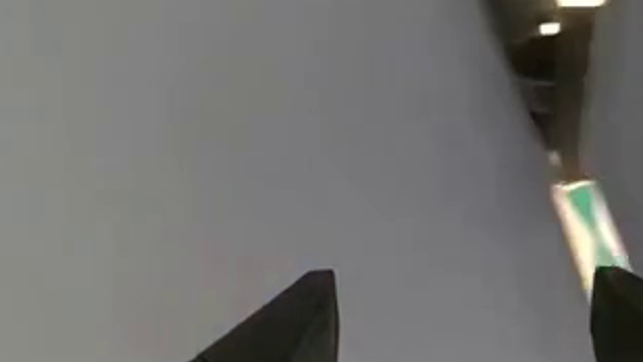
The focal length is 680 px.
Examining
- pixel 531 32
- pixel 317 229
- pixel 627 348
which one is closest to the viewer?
pixel 627 348

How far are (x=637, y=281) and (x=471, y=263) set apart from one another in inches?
1.51

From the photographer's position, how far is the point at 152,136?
126mm

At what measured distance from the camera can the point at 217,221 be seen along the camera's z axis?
13.1 centimetres

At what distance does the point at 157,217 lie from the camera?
0.437 feet

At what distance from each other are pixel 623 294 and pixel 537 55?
0.139 ft

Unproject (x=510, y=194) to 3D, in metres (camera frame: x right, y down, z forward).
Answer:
(0.034, 0.002, 0.119)

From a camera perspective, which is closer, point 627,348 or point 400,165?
point 627,348

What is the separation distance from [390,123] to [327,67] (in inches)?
0.57

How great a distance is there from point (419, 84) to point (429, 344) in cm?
5.4

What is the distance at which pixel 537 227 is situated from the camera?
0.394 ft

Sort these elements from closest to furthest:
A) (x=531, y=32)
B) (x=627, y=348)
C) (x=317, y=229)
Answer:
(x=627, y=348)
(x=531, y=32)
(x=317, y=229)

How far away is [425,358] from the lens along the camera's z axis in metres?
0.14

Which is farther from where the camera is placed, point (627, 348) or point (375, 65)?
point (375, 65)

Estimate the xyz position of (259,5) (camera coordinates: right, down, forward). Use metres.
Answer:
(-0.010, -0.029, 0.113)

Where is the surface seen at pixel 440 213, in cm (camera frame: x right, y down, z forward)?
(2.2, 0.6, 12.2)

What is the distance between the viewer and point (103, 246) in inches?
5.44

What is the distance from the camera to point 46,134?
0.426 ft

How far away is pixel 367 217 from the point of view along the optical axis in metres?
0.12

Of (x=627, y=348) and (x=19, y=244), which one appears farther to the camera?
(x=19, y=244)

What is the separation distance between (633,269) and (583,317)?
0.045 ft

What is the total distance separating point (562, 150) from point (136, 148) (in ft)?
0.25

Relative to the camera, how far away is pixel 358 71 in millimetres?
115
